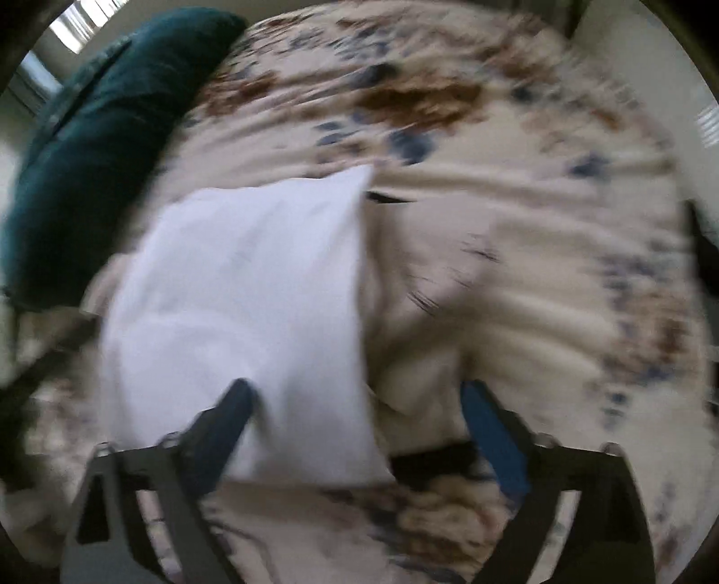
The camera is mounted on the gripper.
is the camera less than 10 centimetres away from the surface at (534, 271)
no
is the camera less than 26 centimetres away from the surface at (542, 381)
yes
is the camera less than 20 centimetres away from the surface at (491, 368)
yes
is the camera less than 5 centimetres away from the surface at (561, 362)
no
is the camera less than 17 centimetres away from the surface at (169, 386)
yes
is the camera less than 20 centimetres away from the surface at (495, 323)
yes
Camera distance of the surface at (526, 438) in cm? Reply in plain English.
6.0 centimetres, roughly.
